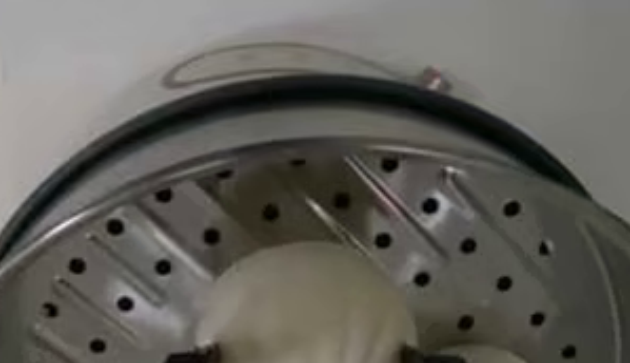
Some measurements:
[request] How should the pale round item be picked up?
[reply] Grip it gently from both sides and lift straight up, so it isn't squashed or knocked against the metal.
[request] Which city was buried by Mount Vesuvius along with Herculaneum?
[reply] Pompeii
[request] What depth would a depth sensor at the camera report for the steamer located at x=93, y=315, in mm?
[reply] It's roughly 274mm from the lens.
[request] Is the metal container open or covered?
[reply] It is open, with its perforated metal interior in view.
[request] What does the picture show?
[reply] A close view from above of a round, perforated metal tray with a dark rim behind it, holding a pale rounded item with dark gripper tips on either side, on a light surface.
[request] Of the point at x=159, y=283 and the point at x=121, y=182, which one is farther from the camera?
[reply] The point at x=159, y=283, by depth.
